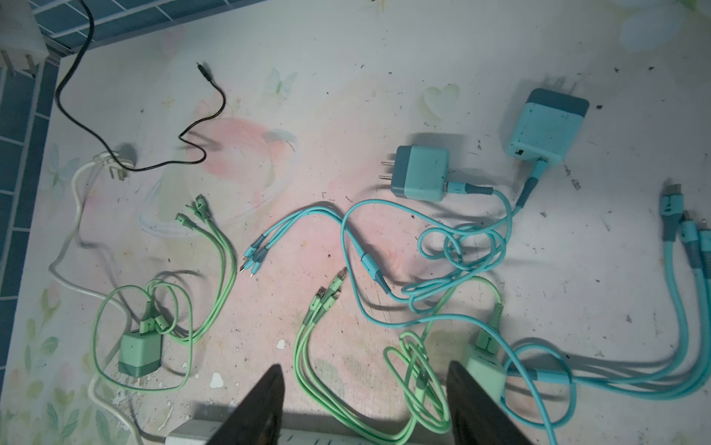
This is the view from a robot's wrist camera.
Query: Depth to the spot at [297, 195], please. (in cm) Round it.
Result: 29 cm
Query: Has the spot at [117, 78] got more than 86 cm of space between it and the camera? Yes or no?
Result: No
Query: Can you tell how far the spot at [170, 358] is from the camera? (in cm) Round it.
Result: 33 cm
Query: Could you check if the pale green plug at pixel [484, 370] is closer to the camera than 30 cm? Yes or no?
Result: Yes
Query: What's the camera's distance to the spot at [492, 167]? (in cm) Round it.
Result: 23 cm
Query: Pick the nearer of the spot at [365, 115] and the spot at [246, 91].
Result: The spot at [365, 115]
